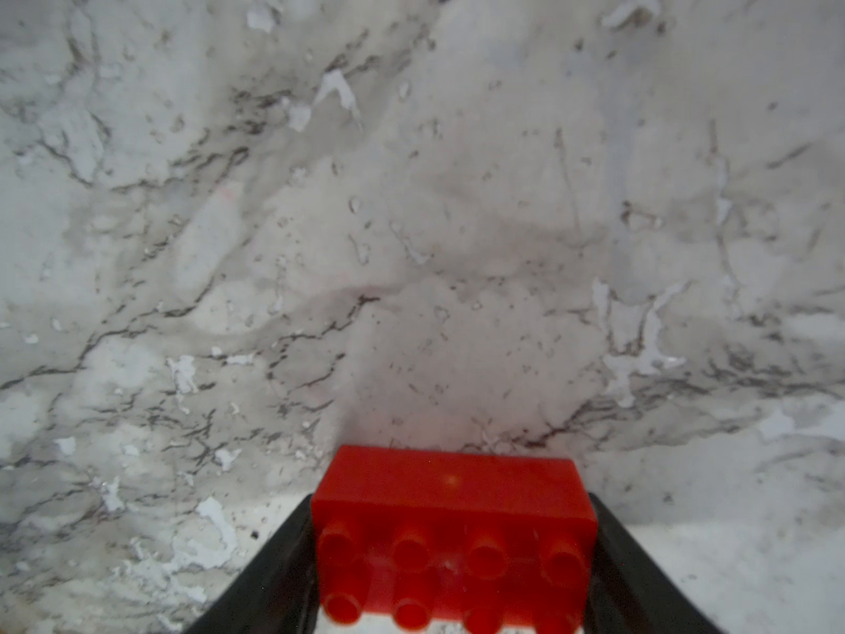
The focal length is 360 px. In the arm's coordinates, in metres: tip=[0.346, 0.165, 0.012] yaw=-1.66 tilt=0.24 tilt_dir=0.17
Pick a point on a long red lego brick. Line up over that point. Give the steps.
Long red lego brick: at (452, 526)
Spot straight below the gripper: (442, 517)
Error right in the image: about 0.003 m
Error up in the image: about 0.010 m (measured in the arm's xy plane; from this camera angle, the point appears below the landing spot)
Image right, in the arm's axes = (cos(yaw), sin(yaw)) = (cos(-1.66), sin(-1.66)) = (-0.089, -0.996)
Image up, in the arm's axes = (-sin(yaw), cos(yaw)) = (0.996, -0.089)
Move = error right * image right + error up * image up = 0.003 * (-0.089, -0.996) + 0.010 * (0.996, -0.089) = (0.010, -0.004) m
Target = tip + move = (0.346, 0.165) + (0.010, -0.004) = (0.356, 0.161) m
Distance to move = sqrt(0.010^2 + (-0.004)^2) = 0.011 m
Already lined up (within 0.02 m)? 0.011 < 0.02, so yes
